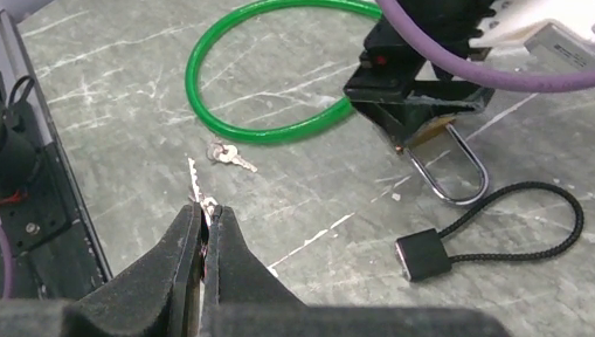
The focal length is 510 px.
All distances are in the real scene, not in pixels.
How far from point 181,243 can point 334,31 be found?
18.50 inches

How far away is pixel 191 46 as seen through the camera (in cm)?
57.7

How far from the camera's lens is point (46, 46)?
631 millimetres

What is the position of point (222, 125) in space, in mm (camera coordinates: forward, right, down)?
(505, -76, -43)

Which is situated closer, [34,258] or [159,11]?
[34,258]

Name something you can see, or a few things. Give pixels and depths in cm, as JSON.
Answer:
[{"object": "key", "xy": [194, 187], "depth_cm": 48.7}]

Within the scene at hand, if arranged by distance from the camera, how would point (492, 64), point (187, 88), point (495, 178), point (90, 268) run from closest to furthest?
1. point (492, 64)
2. point (495, 178)
3. point (90, 268)
4. point (187, 88)

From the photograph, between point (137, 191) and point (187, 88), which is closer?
point (137, 191)

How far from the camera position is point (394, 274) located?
0.420 m

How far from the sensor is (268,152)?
49.1 centimetres

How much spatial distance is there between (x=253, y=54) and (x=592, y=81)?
344 mm

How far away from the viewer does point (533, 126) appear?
0.454 metres

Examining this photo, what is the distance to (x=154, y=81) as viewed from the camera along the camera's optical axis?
562 mm

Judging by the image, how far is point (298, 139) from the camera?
0.492 m

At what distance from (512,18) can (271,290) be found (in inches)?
10.84

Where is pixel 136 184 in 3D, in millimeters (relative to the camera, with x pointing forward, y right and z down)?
(505, -166, 16)

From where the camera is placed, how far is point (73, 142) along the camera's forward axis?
547mm

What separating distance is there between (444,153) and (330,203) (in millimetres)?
107
